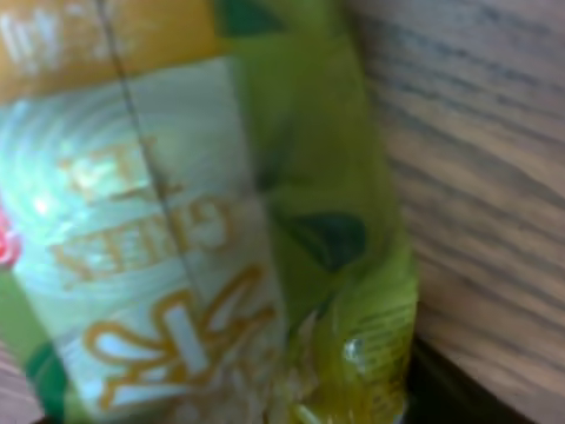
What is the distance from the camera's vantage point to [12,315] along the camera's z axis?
5.9 cm

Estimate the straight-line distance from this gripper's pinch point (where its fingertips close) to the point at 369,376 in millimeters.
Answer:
27

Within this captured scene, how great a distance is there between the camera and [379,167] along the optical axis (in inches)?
3.09

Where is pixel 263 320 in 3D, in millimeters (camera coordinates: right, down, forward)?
(-3, 18, 64)

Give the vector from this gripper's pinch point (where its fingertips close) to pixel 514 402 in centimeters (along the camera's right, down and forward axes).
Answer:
(6.2, 1.7, 0.6)

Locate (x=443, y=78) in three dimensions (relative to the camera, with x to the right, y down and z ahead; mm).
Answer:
(32, -26, 74)

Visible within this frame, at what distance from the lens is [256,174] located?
0.060 meters

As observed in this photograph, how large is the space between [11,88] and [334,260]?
56mm

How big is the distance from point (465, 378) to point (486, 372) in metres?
0.040

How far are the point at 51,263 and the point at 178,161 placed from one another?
24 mm

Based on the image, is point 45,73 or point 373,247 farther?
point 373,247

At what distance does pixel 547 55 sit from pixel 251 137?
0.060 metres

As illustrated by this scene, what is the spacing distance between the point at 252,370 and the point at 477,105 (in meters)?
0.066

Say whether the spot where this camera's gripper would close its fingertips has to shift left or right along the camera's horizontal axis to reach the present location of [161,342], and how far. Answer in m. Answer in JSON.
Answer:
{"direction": "left", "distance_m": 0.019}

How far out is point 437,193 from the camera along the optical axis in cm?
8.3

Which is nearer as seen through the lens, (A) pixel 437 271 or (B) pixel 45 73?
(B) pixel 45 73

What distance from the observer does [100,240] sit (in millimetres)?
54

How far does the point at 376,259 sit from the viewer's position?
76 mm

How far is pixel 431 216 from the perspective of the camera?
8.4 cm

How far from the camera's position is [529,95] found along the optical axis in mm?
74

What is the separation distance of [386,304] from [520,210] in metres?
0.037

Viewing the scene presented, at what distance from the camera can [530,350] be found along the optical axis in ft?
0.312

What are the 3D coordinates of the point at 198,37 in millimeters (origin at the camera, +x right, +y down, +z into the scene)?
(-12, -25, 54)
